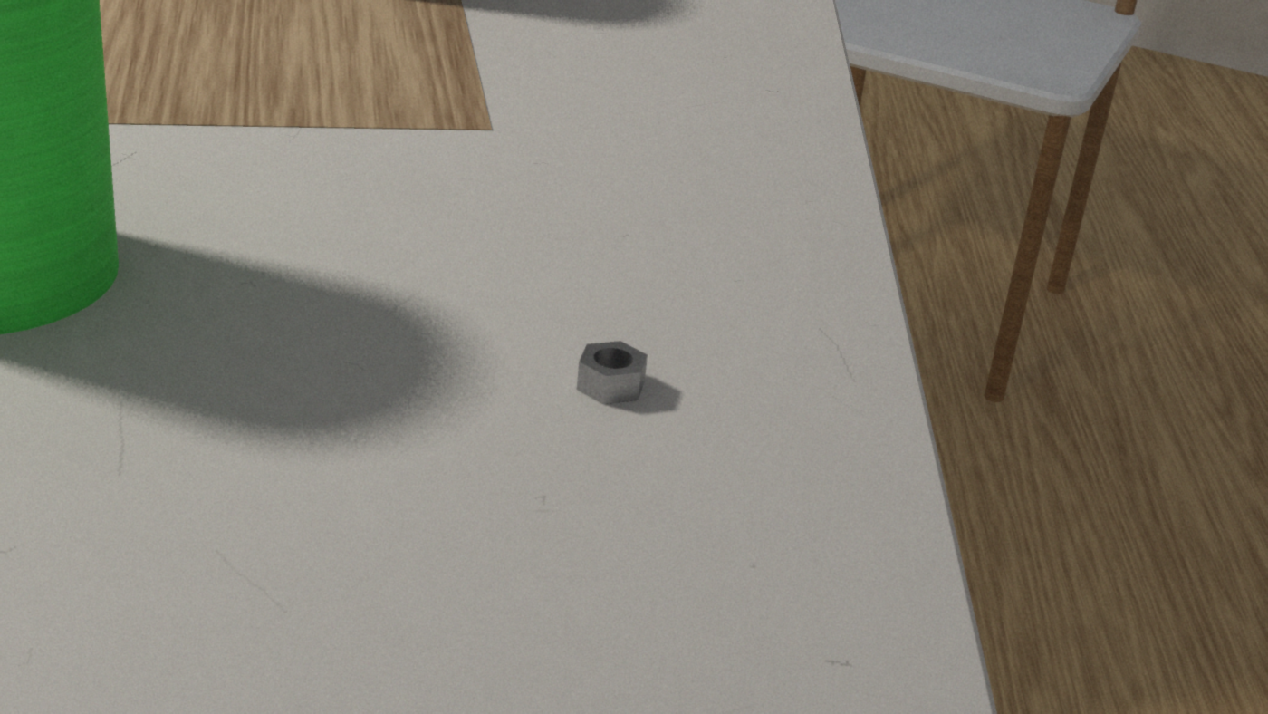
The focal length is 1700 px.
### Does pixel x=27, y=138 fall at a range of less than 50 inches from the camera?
Yes.

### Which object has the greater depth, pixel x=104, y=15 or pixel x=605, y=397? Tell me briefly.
Pixel x=104, y=15 is the more distant one.

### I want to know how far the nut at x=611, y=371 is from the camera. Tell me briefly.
It's roughly 20.1 inches from the lens.

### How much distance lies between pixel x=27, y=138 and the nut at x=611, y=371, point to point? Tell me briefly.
It comes to 7.2 inches.

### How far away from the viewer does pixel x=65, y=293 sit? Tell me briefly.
Depth: 20.7 inches.

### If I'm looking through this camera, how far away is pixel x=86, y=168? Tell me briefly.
Close to 20.3 inches.

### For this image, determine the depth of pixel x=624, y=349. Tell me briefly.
20.6 inches.

